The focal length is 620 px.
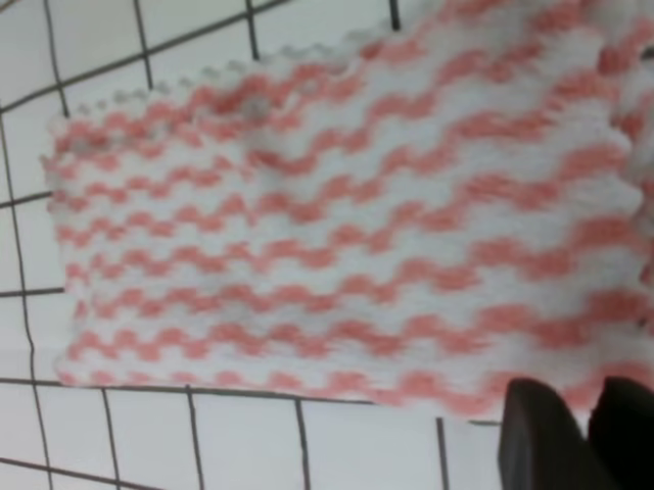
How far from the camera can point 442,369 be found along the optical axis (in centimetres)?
15.7

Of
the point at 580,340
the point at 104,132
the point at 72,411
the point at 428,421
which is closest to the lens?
the point at 580,340

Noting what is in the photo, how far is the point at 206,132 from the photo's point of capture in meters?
0.198

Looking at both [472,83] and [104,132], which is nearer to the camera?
[472,83]

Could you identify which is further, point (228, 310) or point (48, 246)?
point (48, 246)

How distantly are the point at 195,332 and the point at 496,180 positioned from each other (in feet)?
0.343

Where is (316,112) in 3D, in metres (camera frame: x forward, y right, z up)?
(0.179, 0.000, 0.043)

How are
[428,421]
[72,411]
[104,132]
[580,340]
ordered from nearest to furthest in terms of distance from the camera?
[580,340]
[428,421]
[104,132]
[72,411]

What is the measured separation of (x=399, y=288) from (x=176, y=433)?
4.56 inches

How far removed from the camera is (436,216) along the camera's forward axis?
0.161 metres

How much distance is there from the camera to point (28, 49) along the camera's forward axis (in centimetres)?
25.6

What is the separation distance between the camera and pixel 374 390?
0.548ft

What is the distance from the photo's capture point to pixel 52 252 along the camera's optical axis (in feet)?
0.856

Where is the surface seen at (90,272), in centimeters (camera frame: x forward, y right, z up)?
(23.5, -8.5, -0.3)

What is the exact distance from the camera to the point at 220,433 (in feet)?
0.730

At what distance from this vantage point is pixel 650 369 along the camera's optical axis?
0.443ft

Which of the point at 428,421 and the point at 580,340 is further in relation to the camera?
the point at 428,421

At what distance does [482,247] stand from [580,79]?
4.4cm

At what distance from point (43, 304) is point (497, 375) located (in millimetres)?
199

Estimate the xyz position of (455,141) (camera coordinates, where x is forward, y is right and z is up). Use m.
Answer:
(0.156, 0.035, 0.031)

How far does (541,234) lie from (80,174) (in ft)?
0.553

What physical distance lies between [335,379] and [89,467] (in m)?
0.145

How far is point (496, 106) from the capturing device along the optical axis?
150 mm
